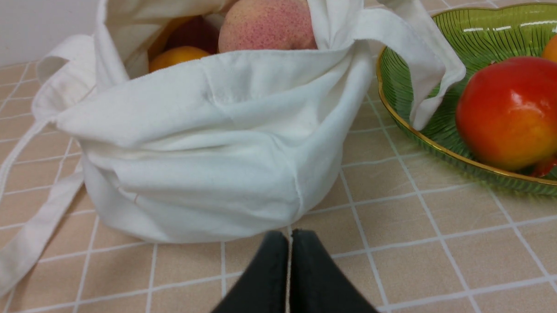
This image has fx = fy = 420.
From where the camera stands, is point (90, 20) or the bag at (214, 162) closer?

the bag at (214, 162)

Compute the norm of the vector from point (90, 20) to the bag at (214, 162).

roughly 41.6 centimeters

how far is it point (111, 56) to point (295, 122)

roughly 10.4 centimeters

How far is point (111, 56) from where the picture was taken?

roughly 22.3 centimeters

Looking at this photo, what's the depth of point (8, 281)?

roughly 27.9 centimeters

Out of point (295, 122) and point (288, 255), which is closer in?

point (288, 255)

